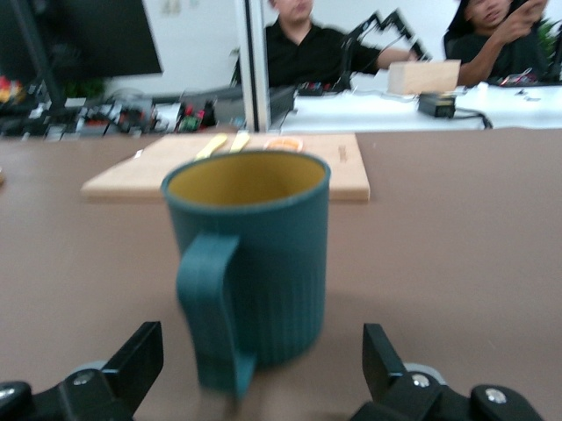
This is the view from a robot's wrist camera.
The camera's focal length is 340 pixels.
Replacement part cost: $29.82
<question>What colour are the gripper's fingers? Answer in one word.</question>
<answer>Black</answer>
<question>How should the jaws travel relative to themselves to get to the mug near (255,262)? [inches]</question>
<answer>Left: 0.0 inches / up: 1.7 inches / back: 0.7 inches</answer>
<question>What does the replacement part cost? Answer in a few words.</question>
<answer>It costs $29.82.</answer>
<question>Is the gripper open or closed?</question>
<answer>It is open.</answer>
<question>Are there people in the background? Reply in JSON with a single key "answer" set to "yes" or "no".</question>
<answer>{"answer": "yes"}</answer>
